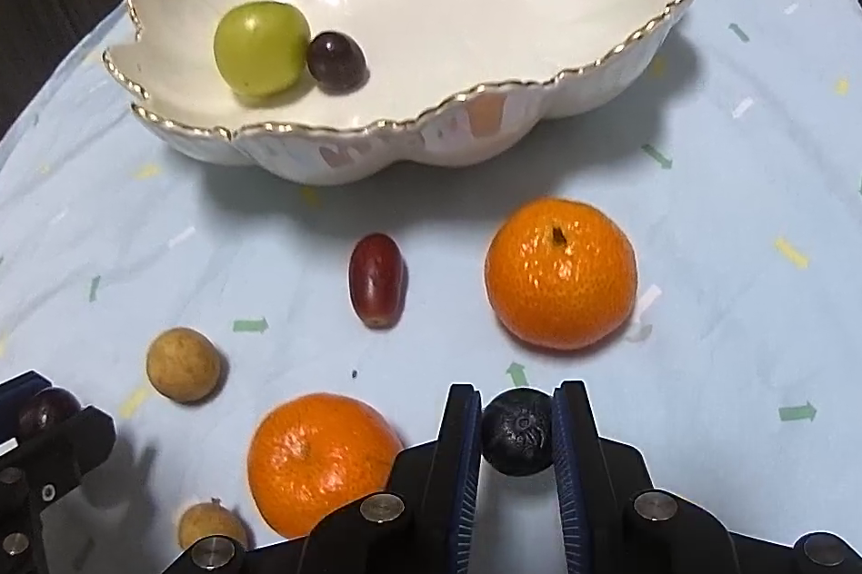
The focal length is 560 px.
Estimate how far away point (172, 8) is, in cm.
23.7
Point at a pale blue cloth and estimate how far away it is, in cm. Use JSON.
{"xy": [89, 240], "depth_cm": 21.3}
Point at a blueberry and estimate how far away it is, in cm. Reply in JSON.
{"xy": [518, 416], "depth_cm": 12.5}
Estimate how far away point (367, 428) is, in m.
0.137
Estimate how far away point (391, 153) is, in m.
0.175
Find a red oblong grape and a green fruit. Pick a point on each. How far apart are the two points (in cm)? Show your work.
Red oblong grape: pixel (377, 269), depth ≈ 18.4 cm
Green fruit: pixel (261, 39), depth ≈ 22.0 cm
Difference in the image plane ≈ 12.1 cm
Depth difference = 22.0 − 18.4 = 3.6 cm
Straight-line distance = √(difference in the image plane² + depth difference²) = √(12.1² + 3.6²) = 12.6 cm
